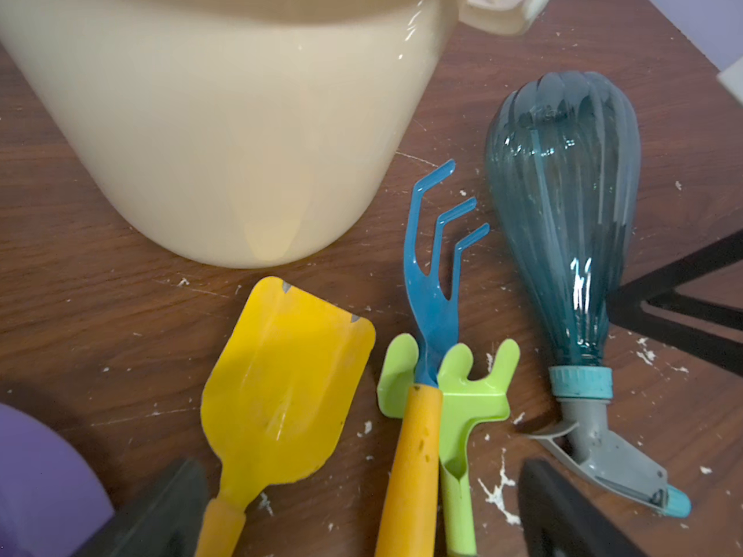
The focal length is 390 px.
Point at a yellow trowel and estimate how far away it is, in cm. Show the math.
Pixel: (280, 387)
Edges: (201, 404), (324, 461)
Apparent span = √((324 − 201)² + (461 − 404)²) = 136 px
Physical span ≈ 6.4 cm
Depth = focal length × physical span / apparent span = 390 × 6.4 / 136 = 18.4 cm
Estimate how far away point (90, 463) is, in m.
0.173
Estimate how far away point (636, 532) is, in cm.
20.5
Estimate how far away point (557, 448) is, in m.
0.212
